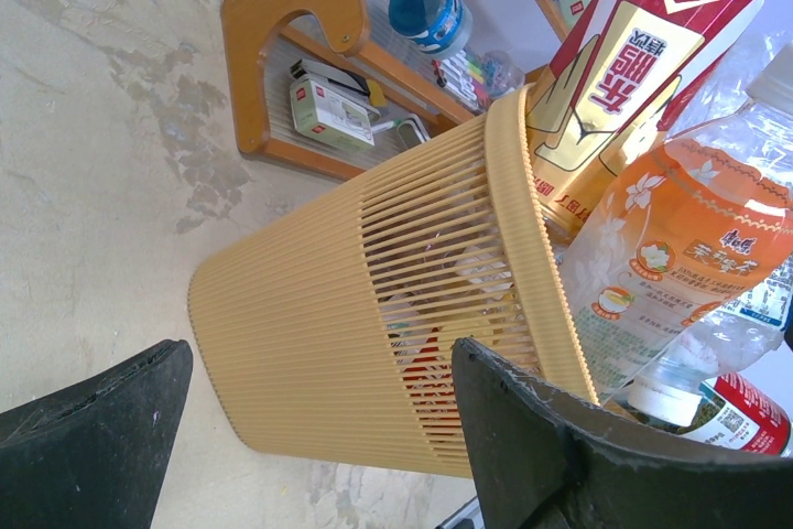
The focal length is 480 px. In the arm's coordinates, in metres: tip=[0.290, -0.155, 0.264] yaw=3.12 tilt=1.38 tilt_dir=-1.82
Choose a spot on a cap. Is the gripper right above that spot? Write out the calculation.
Cap: at (662, 401)
Where the gripper would land: (21, 415)
Error right in the image ≈ 0.194 m
Error up in the image ≈ 0.001 m
Image right, in the arm's axes = (cos(yaw), sin(yaw)) = (cos(3.12), sin(3.12)) = (-1.000, 0.022)
Image up, in the arm's axes = (-sin(yaw), cos(yaw)) = (-0.022, -1.000)
Move = error right · image right + error up · image up = 0.194 · (-1.000, 0.022) + 0.001 · (-0.022, -1.000) = (-0.194, 0.003) m
New position = tip + move = (0.290, -0.155) + (-0.194, 0.003) = (0.096, -0.152) m
Length of the move = √((-0.194)² + 0.003²) = 0.194 m
Lined up (within 0.02 m)? 0.194 ≥ 0.02, so no
